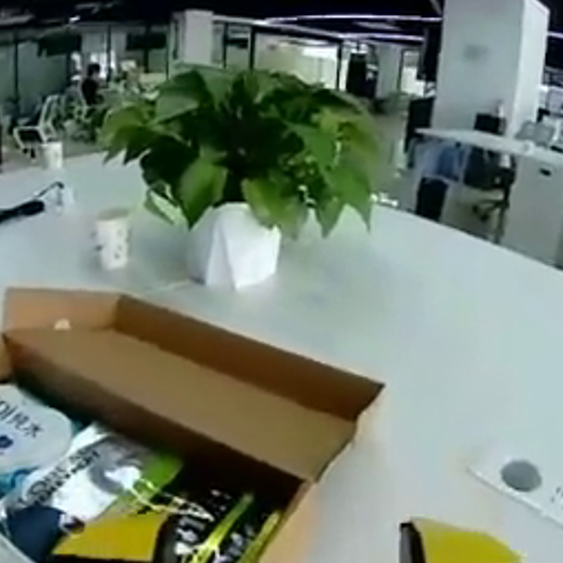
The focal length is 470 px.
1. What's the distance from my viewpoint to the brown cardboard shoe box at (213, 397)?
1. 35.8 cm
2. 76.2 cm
1
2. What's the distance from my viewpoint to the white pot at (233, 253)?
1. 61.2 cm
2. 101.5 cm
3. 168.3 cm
1
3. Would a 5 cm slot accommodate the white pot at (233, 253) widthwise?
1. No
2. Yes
1
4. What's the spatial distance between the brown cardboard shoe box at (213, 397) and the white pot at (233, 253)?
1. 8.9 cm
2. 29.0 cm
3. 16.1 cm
2
